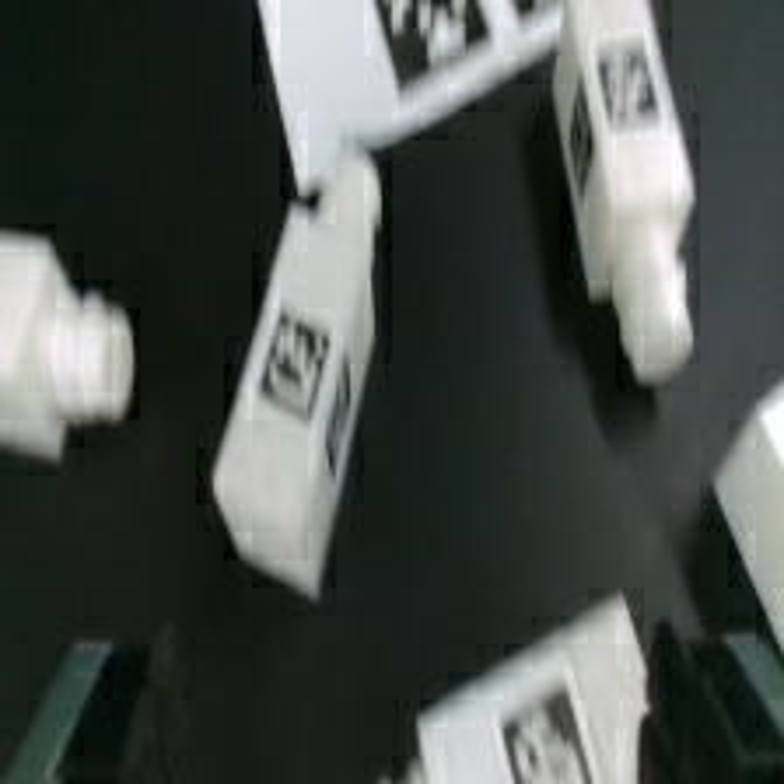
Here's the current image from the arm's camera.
In reality, the black-and-white tag near [299, 355] is 2 centimeters wide.
The depth at the black-and-white tag near [299, 355] is 18 centimeters.
